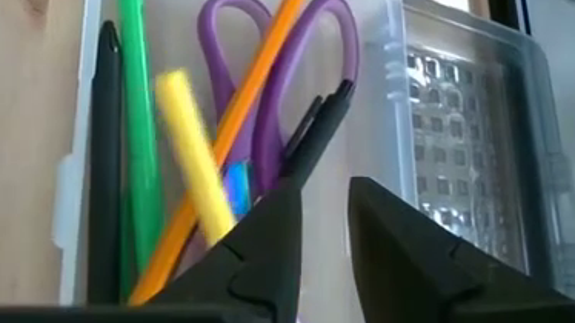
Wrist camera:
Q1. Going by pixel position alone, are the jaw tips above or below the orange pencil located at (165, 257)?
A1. above

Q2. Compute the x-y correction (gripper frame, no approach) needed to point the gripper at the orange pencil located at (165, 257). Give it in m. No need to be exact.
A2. left by 0.05 m and down by 0.04 m

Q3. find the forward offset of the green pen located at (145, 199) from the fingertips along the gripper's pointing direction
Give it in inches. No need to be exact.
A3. 2 in

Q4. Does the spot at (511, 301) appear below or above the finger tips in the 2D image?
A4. below

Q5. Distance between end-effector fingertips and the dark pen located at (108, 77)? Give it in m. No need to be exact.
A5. 0.09 m

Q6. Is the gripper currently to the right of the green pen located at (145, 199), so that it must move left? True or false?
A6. true

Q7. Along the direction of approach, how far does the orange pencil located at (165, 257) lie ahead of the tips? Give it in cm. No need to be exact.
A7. 4 cm

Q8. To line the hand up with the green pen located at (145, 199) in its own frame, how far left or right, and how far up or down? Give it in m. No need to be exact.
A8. left by 0.06 m and down by 0.03 m

